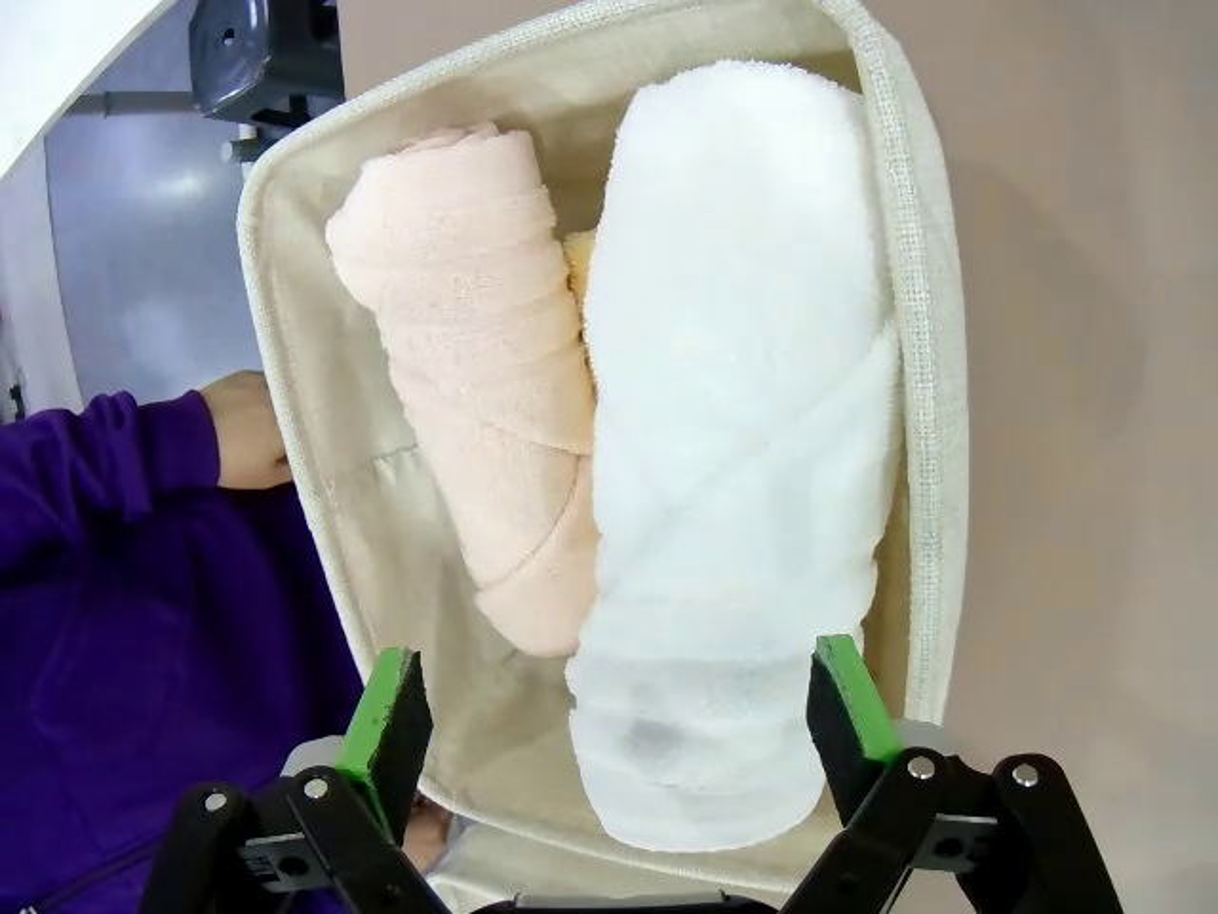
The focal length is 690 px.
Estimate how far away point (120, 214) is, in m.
1.794
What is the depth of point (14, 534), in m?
0.341
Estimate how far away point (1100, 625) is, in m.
0.241
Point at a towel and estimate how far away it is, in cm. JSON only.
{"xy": [743, 334], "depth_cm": 14.1}
